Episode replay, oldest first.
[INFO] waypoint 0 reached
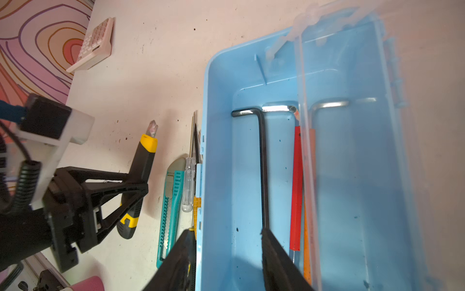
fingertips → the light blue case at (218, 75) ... 17 centimeters
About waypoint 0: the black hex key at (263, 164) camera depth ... 20 centimeters
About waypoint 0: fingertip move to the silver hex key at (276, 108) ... right: 7 centimeters, up: 3 centimeters, forward: 15 centimeters
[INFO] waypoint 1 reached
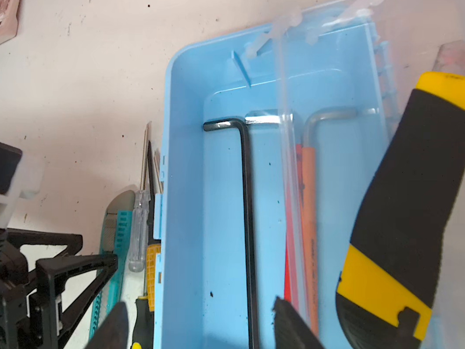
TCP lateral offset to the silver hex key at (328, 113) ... right: 12 centimeters
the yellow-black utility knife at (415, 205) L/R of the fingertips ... right
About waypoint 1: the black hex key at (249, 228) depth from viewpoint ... 26 centimeters
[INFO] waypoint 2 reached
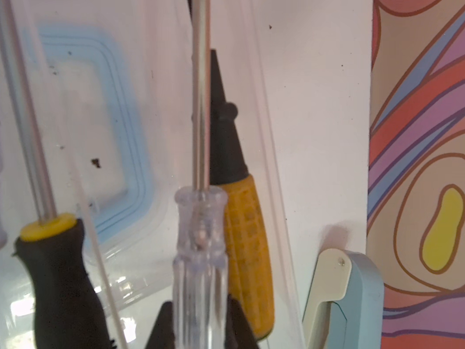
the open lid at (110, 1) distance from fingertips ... 18 centimeters
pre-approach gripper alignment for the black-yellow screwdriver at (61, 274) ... left: 4 centimeters, up: 2 centimeters
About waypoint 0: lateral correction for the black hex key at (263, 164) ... right
